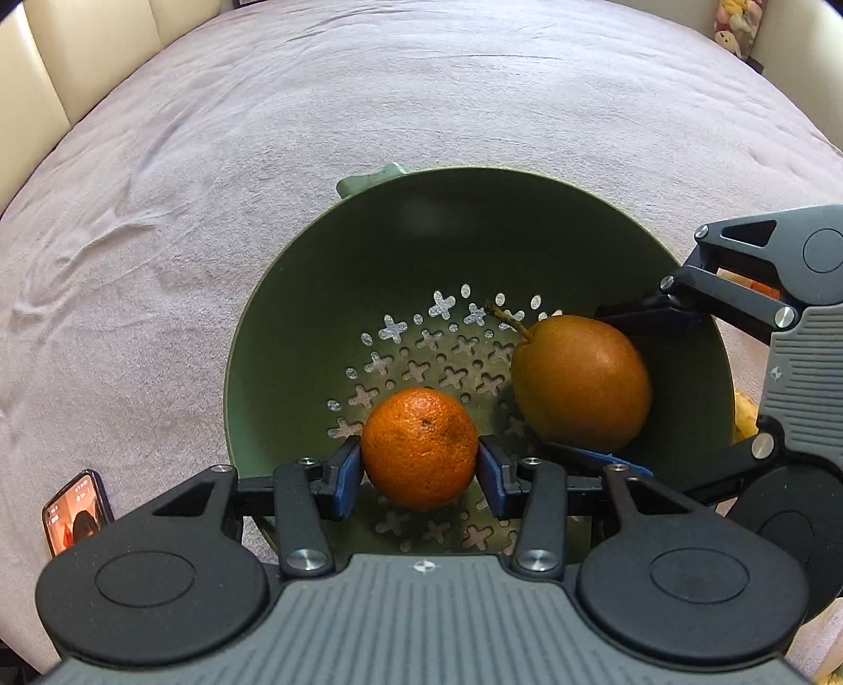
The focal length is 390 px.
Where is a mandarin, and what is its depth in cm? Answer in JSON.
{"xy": [420, 448], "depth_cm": 12.7}
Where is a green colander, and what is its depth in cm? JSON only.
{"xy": [369, 253], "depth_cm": 18.6}
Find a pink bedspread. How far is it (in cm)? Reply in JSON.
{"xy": [264, 158], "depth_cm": 32.5}
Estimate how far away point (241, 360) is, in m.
0.136
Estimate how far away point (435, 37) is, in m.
0.501
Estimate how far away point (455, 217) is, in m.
0.187
